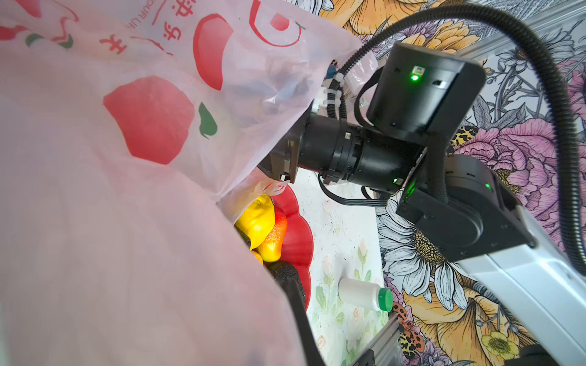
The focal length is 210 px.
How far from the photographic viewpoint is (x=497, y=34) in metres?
0.566

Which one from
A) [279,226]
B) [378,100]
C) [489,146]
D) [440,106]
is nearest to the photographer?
[440,106]

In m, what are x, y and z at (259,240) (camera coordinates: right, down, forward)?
(-0.035, 0.081, 0.278)

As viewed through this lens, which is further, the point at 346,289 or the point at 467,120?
the point at 467,120

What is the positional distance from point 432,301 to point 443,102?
73.5 centimetres

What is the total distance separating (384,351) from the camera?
0.566 m

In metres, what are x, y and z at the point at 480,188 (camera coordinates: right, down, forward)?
(0.152, 0.009, 0.159)

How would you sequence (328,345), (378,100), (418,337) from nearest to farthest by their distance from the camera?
(378,100) < (328,345) < (418,337)

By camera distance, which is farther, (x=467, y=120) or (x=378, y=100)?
(x=467, y=120)

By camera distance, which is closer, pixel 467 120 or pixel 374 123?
pixel 374 123

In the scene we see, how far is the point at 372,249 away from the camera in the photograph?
25.68 inches

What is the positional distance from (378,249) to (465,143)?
0.403m

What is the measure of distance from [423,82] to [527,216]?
15.5 cm

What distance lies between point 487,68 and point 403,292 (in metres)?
0.701

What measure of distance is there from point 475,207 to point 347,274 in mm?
427

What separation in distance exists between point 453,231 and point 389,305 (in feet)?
1.141

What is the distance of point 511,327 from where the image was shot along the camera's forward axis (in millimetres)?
521

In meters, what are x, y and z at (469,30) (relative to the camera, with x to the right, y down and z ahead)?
(0.504, -0.370, 0.558)

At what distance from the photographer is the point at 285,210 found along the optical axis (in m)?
0.366

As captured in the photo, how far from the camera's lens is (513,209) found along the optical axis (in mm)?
181

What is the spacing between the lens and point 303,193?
0.459m

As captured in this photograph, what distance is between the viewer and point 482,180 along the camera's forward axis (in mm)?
168

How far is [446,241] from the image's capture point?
0.178 meters
